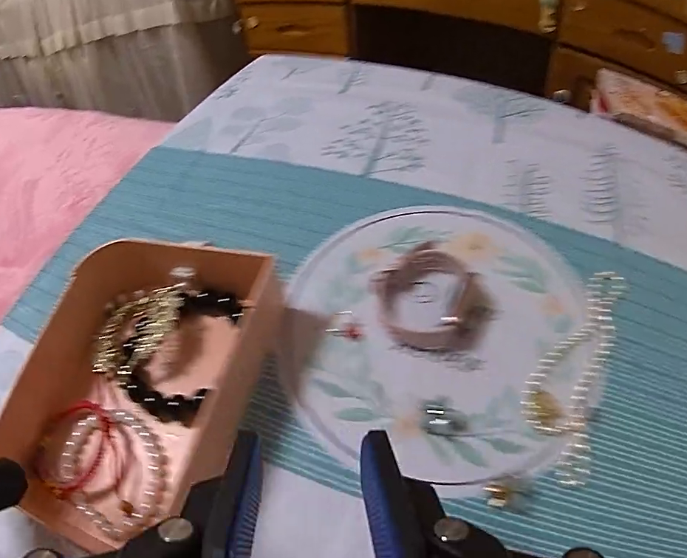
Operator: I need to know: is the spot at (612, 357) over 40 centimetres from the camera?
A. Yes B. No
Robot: B. No
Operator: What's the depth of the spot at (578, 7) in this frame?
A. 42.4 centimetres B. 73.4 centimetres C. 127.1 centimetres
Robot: B. 73.4 centimetres
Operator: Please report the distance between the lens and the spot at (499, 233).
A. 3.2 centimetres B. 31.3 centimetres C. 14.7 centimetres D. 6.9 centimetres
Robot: B. 31.3 centimetres
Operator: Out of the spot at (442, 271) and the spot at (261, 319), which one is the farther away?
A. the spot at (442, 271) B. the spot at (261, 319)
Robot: A. the spot at (442, 271)
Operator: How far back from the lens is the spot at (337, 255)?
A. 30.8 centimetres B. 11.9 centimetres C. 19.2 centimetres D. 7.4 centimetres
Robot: A. 30.8 centimetres
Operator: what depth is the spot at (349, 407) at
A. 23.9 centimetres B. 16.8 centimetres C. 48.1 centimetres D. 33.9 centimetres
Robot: A. 23.9 centimetres
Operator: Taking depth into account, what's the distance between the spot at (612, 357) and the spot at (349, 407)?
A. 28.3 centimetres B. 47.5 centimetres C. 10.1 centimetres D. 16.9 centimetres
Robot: D. 16.9 centimetres
